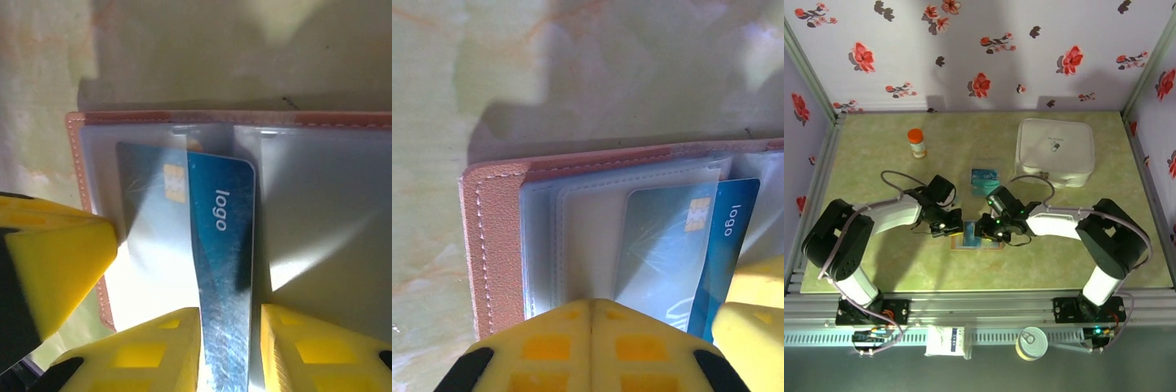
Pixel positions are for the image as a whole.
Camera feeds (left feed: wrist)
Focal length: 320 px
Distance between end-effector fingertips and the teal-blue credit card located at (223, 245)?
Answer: Roughly 22 mm.
